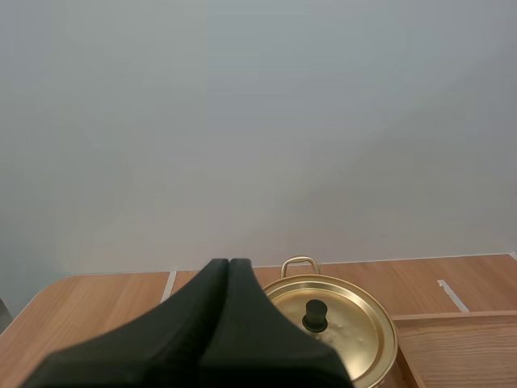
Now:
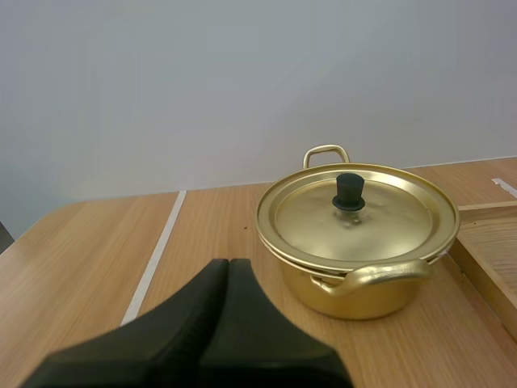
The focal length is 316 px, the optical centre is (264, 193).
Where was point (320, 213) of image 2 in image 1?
hidden
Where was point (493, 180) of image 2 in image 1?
[438, 282]
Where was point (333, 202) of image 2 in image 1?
[302, 321]
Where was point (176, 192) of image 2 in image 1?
[167, 272]
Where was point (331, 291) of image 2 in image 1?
out of view
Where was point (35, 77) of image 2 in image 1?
[53, 174]
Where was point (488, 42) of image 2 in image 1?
[433, 174]
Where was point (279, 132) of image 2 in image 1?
[263, 229]
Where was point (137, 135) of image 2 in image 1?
[138, 224]
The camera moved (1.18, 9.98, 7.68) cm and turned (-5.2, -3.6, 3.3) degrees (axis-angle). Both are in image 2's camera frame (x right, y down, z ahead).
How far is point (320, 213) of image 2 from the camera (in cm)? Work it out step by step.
In image 1: hidden, so can't triangulate
Estimated depth ≈ 27.2 cm
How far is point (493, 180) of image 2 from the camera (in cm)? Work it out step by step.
In image 1: (438, 282)
Lens distortion: small
With the camera's turn undone = (438, 282) rotated by (5.2, 3.6, -3.3) degrees = (465, 244)
Parallax in y = 244 − 180 = 64 px
Pixels from centre = 244 − 193 = 51 px
Depth = (focal length × move down − pixels from centre × move ahead) ÷ parallax = (316 × 9.98 − 51 × 7.68) ÷ 64 = (3153.68 − 391.68) ÷ 64 = 2762 ÷ 64 = 43.2 cm
